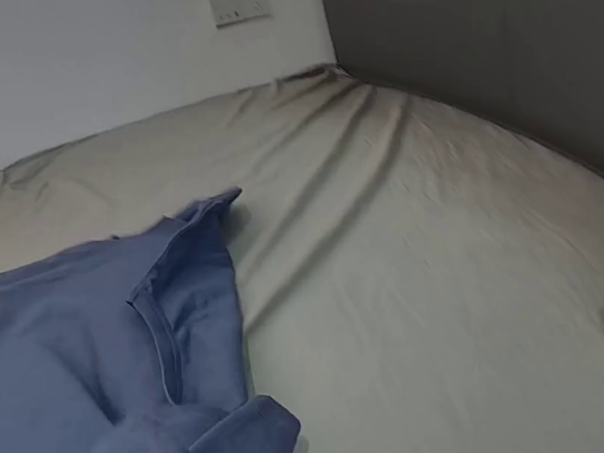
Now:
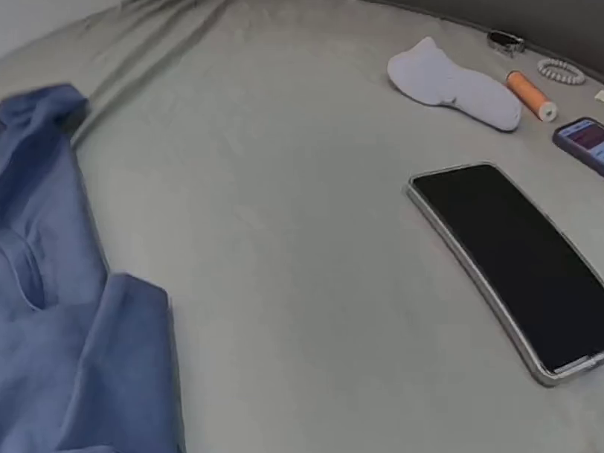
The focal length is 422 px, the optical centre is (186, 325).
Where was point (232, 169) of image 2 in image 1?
[457, 446]
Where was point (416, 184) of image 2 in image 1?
out of view
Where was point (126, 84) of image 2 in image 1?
[312, 232]
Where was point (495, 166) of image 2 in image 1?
out of view
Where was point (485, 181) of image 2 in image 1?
out of view
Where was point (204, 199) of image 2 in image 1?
out of view
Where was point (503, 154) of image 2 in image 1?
out of view
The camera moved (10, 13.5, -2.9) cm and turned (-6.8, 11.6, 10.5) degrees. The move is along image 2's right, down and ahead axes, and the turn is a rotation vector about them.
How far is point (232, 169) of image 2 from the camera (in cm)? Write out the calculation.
In image 1: (457, 446)
Lens distortion: too large to triangulate
Depth ≈ 29.9 cm
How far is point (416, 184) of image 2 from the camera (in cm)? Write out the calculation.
In image 1: out of view, so can't triangulate
Depth ≈ 23.3 cm
